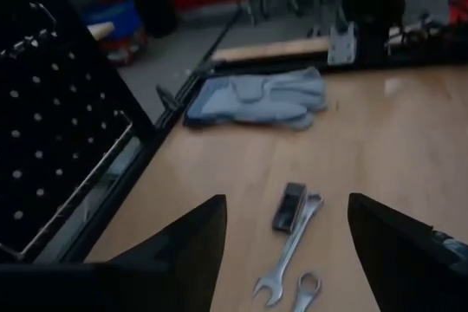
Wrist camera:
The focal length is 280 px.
Give me the in-plane correction for aiming the gripper at the small silver wrench at [307, 294]. Reply in plain English. Answer: Before approaching the small silver wrench at [307, 294], the arm must first move 3.5 cm right and 16.0 cm down.
How far to go forward till I'm level with the small silver wrench at [307, 294]? Reply in plain English. Answer: Depth-wise, along the approach, the small silver wrench at [307, 294] lies in front of the fingers by 11.2 cm.
